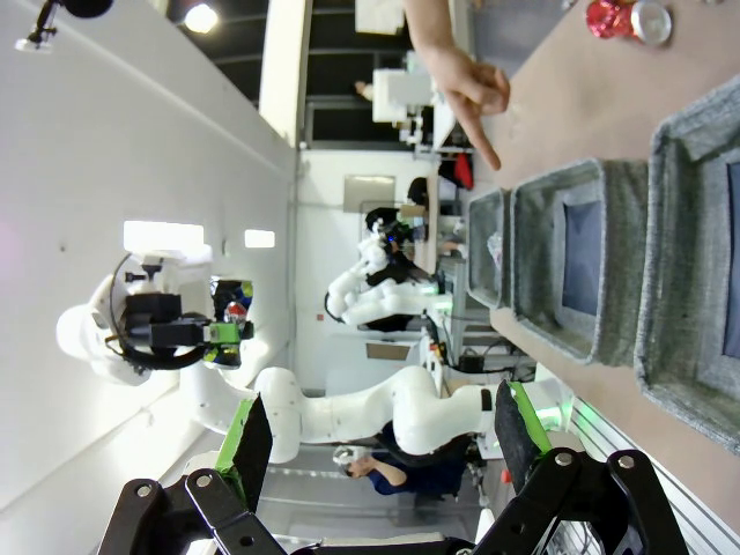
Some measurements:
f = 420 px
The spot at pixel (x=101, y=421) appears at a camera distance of 1942 mm.
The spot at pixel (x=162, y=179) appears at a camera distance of 2523 mm.
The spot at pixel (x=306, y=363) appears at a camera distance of 5683 mm.
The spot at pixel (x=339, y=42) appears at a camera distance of 5470 mm.
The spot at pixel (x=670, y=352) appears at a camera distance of 292 mm.
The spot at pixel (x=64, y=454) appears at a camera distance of 1607 mm.
